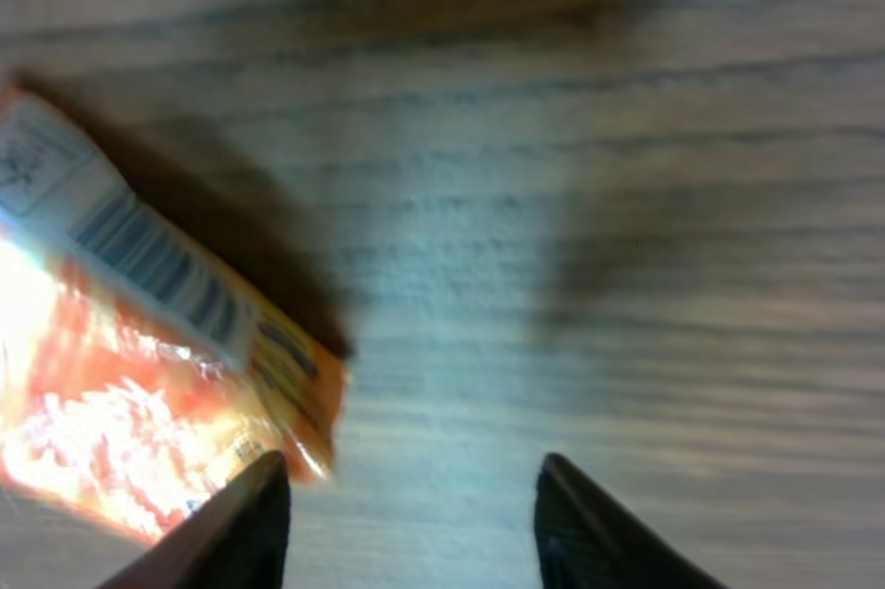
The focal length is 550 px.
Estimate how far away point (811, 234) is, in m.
0.082
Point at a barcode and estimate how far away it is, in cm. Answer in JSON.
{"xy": [122, 234], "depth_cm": 8.1}
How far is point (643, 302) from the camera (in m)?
0.093
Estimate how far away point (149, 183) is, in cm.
8.6
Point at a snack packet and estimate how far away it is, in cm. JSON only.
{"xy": [93, 368], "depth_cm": 8.2}
